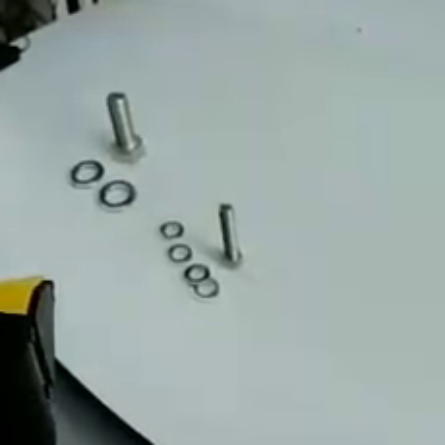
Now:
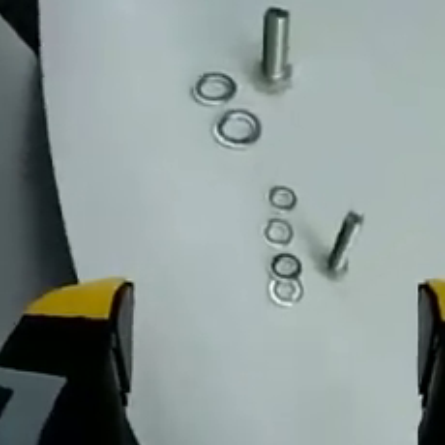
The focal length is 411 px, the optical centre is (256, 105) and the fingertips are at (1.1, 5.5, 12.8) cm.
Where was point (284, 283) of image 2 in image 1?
[201, 285]
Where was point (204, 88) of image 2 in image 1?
[78, 175]
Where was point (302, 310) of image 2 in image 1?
[222, 298]
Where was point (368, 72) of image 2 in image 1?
[202, 119]
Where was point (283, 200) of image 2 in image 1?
[173, 230]
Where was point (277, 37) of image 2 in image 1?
[122, 116]
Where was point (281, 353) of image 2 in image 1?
[223, 332]
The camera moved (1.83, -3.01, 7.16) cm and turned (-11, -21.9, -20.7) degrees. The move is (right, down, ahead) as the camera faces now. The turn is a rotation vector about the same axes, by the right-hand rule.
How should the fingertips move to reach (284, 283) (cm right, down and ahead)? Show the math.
Match in image 1: (201, 285)
Lens distortion: large, but it has little effect on this depth
Without the rotation = (201, 285) rotated by (11, 21.9, 20.7) degrees = (312, 196)
Shift in y = 196 - 283 = -87 px
Pixels from centre = 196 - 105 = 91 px
Depth = (focal length * move down - pixels from centre * move ahead) / shift = (411 * (-3.01) - 91 * 7.16) / (-87) = (-1237.11 - 651.56) / (-87) = -1888.67 / (-87) = 21.7 cm
Right of the camera: about 1.6 cm
Down from the camera: about 10.0 cm
Offset = (right, down, depth) - fingertips = (1.6, 10.0, 21.7) - (1.1, 5.5, 12.8) = (0.5, 4.5, 8.9) cm
Between the fingers? no
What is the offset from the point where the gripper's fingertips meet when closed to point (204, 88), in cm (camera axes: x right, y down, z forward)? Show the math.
Match in image 1: (78, 175)
Lens distortion: too large to triangulate
Depth: about 33.2 cm
Right of the camera = (x - centre x) * depth / focal length = (204 - 256) * 33.2 / 411 = -4.2 cm
Down from the camera = (y - centre y) * depth / focal length = (88 - 105) * 33.2 / 411 = -1.4 cm
Offset = (right, down, depth) - fingertips = (-4.2, -1.4, 33.2) - (1.1, 5.5, 12.8) = (-5.3, -6.9, 20.4) cm
Between the fingers? no
